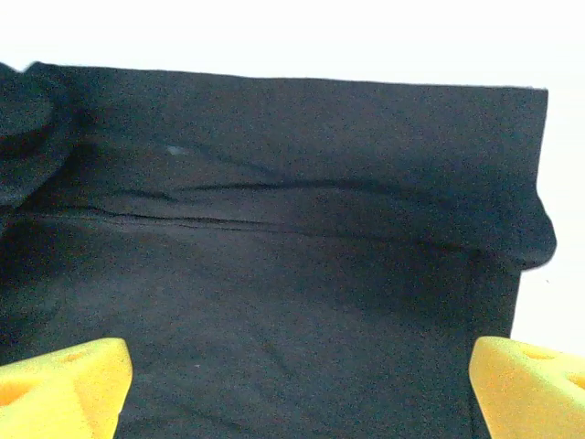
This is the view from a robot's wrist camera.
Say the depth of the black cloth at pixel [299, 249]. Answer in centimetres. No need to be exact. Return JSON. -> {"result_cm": 22}
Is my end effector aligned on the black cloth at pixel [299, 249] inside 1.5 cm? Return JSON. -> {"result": false}
